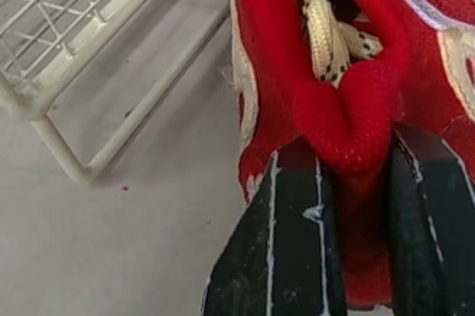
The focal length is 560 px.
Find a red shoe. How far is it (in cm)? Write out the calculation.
Position in the image: (358, 46)
Opposite edges: (234, 68), (472, 63)
Span in pixels = √((472 − 234)² + (68 − 63)²) = 238 px
Real span ≈ 5.1 cm
Depth = focal length × real span ÷ span in pixels = 560 × 5.1 ÷ 238 = 12.0 cm
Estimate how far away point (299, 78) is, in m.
0.103
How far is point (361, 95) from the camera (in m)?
0.088
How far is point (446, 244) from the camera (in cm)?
6.4
